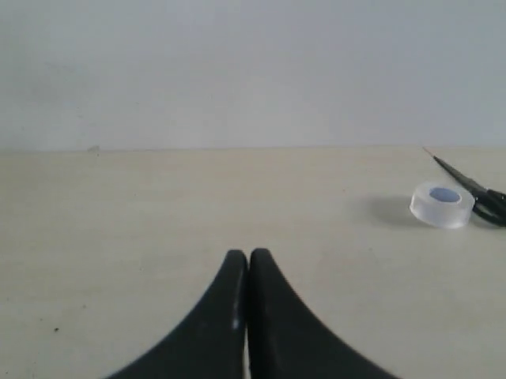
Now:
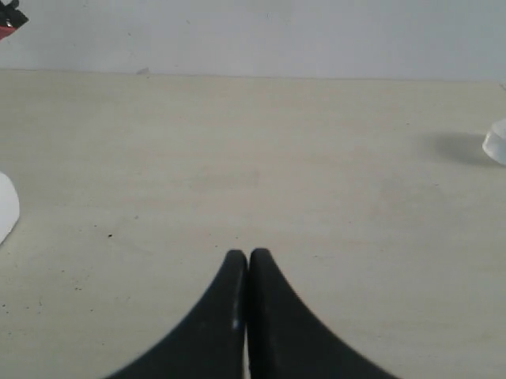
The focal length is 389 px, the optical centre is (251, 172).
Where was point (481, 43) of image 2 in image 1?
[401, 113]
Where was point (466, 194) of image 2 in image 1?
[396, 256]
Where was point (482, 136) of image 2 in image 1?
[409, 197]
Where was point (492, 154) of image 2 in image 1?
[419, 215]
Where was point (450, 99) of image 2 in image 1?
[379, 164]
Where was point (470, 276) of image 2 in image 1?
[403, 339]
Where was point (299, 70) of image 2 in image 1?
[244, 142]
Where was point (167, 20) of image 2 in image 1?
[115, 102]
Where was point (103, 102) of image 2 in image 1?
[50, 183]
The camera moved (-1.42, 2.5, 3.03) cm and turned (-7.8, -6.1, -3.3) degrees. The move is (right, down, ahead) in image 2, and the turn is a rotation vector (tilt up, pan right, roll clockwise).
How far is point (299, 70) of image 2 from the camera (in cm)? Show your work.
In image 1: (244, 142)
Lens distortion: small
Without the rotation = (244, 142) rotated by (7.8, 6.1, 3.3) degrees = (289, 88)
Shift in y = 88 - 70 = 18 px
Pixels from centre = 88 - 172 = -84 px
Depth = (focal length * move down - pixels from centre * move ahead) / shift = (389 * 2.5 - (-84) * 3.03) / 18 = (972.5 - (-254.52)) / 18 = 1227.02 / 18 = 68.2 cm
